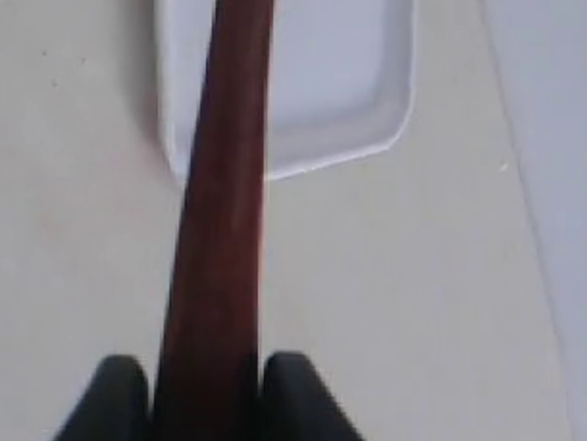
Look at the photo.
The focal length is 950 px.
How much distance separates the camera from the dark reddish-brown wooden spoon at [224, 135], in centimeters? 11.2 centimeters
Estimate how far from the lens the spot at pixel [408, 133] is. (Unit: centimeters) 56.1 centimeters
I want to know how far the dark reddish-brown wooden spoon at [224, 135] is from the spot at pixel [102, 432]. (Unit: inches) 1.5 inches
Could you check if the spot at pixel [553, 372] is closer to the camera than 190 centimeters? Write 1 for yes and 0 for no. 1
